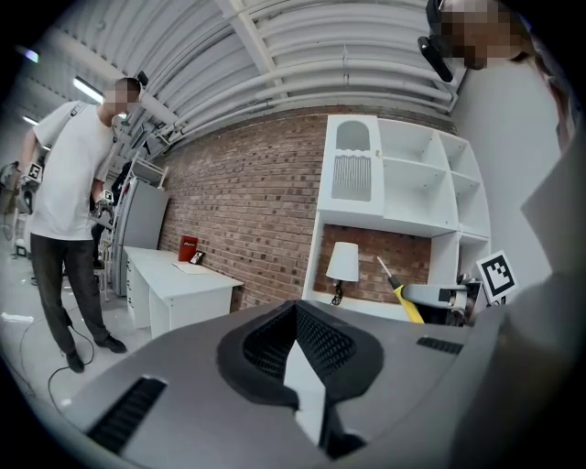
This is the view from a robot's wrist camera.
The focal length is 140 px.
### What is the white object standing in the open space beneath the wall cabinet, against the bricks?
It is a small table lamp with a white shade.

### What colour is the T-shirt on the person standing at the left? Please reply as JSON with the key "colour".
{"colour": "white"}

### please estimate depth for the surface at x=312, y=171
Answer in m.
1.009

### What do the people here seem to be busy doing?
They seem to be using or demonstrating hand-held gripper devices, one of which is near a screwdriver.

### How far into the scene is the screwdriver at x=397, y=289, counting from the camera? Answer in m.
0.196

